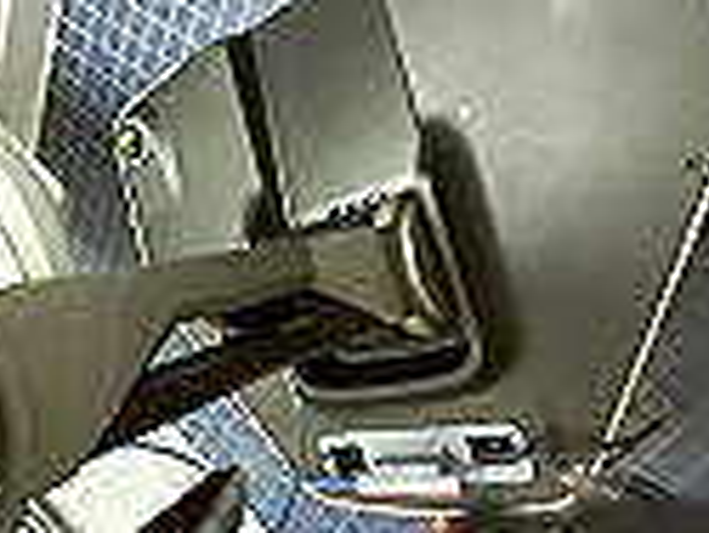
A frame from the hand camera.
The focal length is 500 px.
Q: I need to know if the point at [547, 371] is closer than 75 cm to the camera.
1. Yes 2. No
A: 1
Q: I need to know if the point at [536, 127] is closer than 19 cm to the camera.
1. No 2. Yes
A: 1
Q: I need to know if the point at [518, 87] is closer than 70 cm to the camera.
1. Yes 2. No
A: 1
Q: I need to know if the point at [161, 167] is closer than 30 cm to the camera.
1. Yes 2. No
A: 2
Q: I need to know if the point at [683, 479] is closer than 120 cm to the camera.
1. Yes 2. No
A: 1
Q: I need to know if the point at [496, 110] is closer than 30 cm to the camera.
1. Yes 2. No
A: 2
